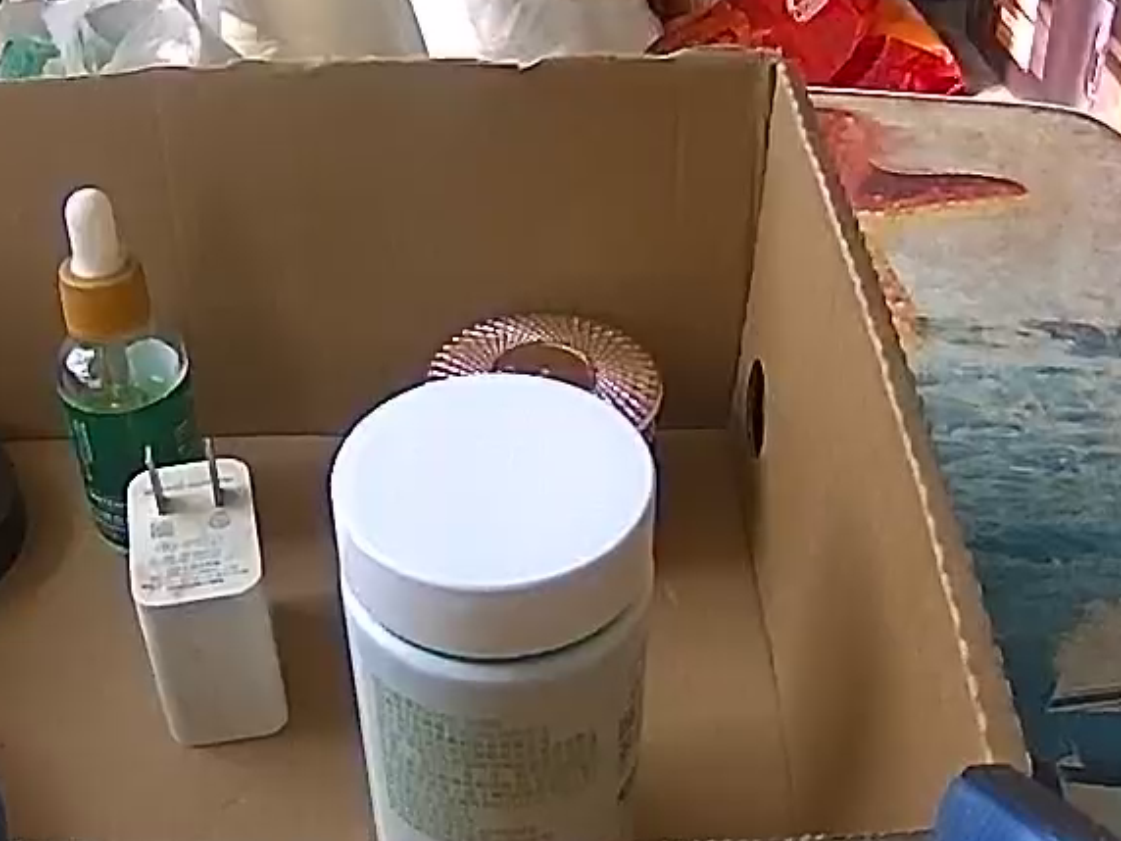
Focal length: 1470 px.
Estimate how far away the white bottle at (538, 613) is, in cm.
23.4
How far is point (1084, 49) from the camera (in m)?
1.403
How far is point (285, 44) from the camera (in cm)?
142.3
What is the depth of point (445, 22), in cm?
142.8
